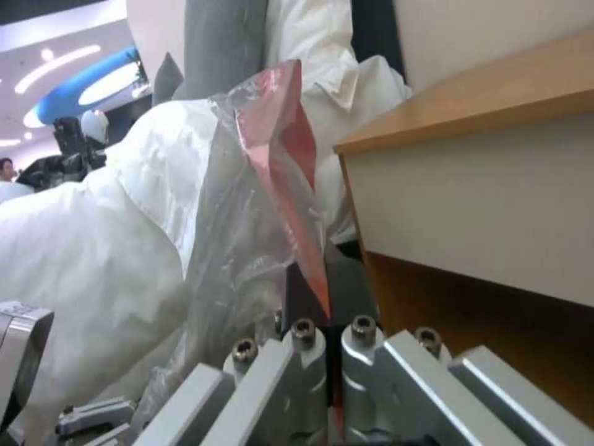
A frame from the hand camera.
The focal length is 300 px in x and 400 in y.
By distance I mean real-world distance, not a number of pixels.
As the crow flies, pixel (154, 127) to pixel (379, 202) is 0.353m.
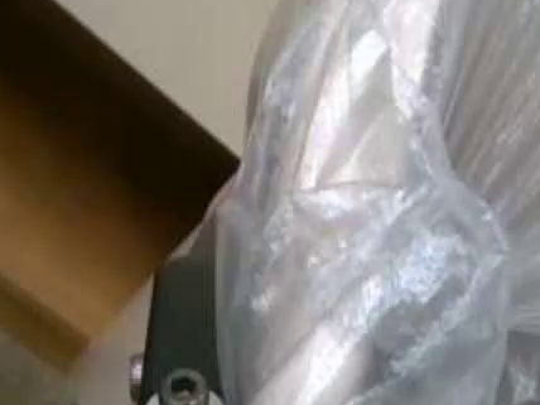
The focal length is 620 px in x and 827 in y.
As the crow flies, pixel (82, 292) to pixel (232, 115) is 0.246m.
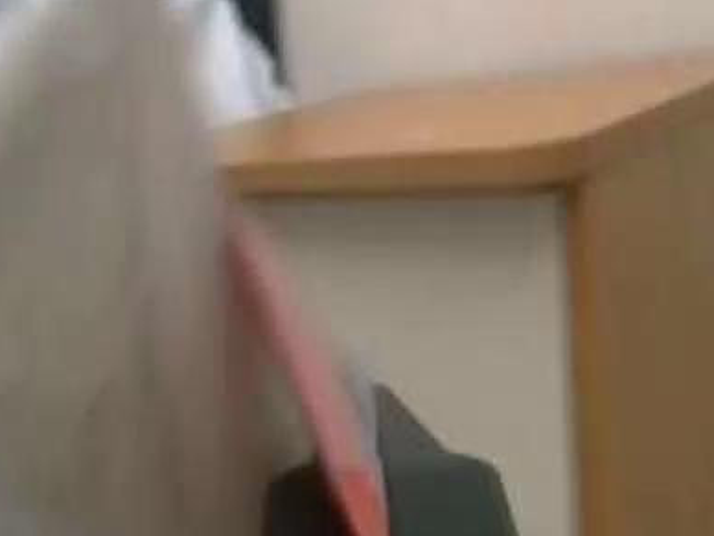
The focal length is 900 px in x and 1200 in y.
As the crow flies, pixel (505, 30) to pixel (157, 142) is 0.658m.
